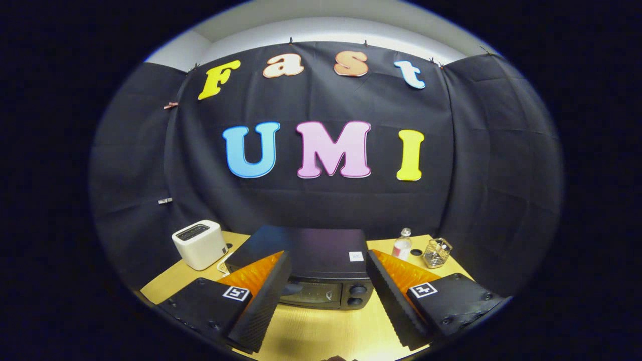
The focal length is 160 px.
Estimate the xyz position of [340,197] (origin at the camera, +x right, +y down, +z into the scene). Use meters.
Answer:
(0.081, 0.062, 0.867)

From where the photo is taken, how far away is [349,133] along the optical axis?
0.807 metres

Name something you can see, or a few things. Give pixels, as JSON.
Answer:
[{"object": "tabletop", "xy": [321, 331]}]

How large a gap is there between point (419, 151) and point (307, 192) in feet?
2.329

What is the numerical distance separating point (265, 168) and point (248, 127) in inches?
11.27

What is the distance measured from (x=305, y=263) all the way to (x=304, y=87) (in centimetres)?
91.9

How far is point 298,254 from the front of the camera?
35.8cm

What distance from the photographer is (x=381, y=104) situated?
777mm

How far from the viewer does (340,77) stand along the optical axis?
731 mm

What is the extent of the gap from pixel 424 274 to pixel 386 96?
100.6cm

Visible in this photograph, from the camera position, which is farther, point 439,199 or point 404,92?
point 439,199

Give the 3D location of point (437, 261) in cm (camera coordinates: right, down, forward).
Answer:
(42.2, 32.5, 45.2)

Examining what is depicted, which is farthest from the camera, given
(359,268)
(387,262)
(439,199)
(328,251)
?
(439,199)

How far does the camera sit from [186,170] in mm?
766

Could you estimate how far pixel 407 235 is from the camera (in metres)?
0.486

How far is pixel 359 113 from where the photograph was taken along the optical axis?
786mm

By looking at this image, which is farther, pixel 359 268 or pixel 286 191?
pixel 286 191

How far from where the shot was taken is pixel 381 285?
0.297 feet
